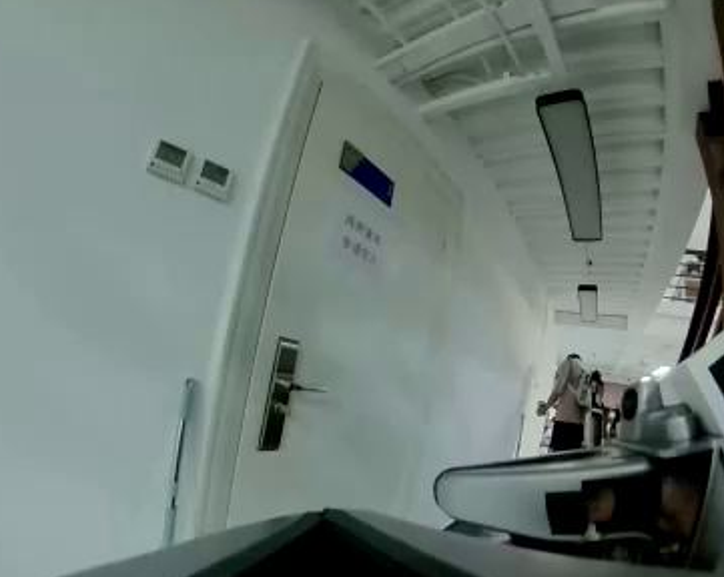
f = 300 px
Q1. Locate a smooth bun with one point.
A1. There isn't a smooth bun in this view.

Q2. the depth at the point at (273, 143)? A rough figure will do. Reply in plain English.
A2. From the lens, the point at (273, 143) is about 81 cm away.

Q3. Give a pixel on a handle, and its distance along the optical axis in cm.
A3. (177, 459), 54 cm

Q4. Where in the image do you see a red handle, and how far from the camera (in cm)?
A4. There isn't a red handle in this view.

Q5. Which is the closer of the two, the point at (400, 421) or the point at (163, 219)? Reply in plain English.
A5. Of the point at (400, 421) and the point at (163, 219), the camera is closer to the point at (163, 219).

